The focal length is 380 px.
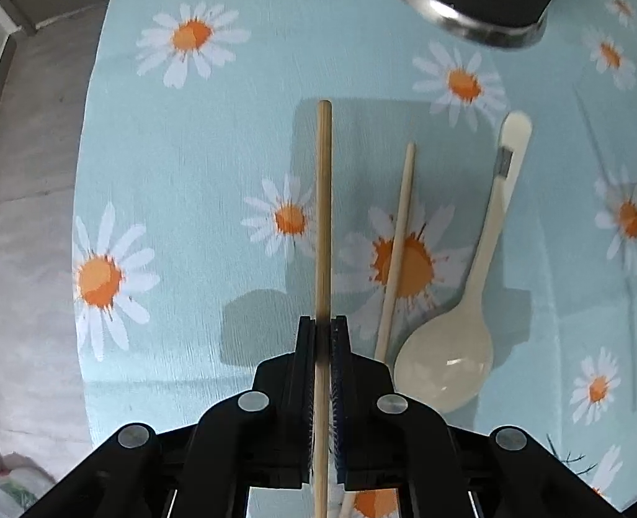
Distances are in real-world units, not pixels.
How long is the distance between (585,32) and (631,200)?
5.23 inches

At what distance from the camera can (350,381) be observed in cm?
8.9

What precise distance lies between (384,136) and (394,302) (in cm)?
7.5

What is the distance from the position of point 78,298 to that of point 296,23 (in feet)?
0.577

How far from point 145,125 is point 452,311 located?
0.163 m

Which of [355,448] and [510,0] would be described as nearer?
[355,448]

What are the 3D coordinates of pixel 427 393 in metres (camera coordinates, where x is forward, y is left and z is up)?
(0.150, -0.045, -0.057)

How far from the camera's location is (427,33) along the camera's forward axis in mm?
181

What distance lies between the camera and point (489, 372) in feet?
0.489

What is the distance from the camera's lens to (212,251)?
0.157 metres

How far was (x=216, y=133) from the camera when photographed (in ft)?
0.540

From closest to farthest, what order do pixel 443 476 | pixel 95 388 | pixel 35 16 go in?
pixel 443 476, pixel 95 388, pixel 35 16

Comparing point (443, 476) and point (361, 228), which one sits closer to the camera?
point (443, 476)

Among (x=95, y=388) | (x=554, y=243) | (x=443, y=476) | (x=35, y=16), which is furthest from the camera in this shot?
(x=35, y=16)

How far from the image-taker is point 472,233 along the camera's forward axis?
166 mm

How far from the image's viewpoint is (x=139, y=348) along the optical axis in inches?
5.87

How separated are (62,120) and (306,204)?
1.341 metres

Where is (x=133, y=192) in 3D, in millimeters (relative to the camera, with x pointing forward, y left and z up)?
(158, 84, 29)

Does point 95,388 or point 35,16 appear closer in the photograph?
point 95,388

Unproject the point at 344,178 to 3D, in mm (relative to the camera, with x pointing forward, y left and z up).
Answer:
(165, -11, 35)

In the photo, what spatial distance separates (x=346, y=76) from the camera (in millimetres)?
173

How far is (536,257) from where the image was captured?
16.7 cm

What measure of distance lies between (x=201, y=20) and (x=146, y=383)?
0.185m
